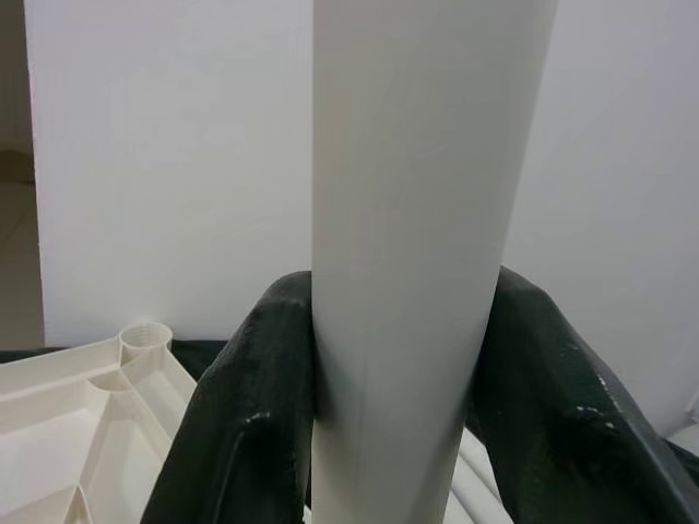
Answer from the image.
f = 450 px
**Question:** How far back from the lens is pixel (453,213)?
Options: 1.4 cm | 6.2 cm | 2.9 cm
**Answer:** 6.2 cm

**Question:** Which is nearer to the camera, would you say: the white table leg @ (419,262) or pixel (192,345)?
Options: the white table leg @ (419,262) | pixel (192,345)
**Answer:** the white table leg @ (419,262)

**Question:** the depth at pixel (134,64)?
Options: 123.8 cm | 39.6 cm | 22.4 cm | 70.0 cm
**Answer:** 39.6 cm

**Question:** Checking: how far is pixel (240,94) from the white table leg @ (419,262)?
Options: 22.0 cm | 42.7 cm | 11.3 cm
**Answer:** 42.7 cm

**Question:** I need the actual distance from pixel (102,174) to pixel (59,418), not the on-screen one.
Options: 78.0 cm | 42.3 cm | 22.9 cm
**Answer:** 22.9 cm

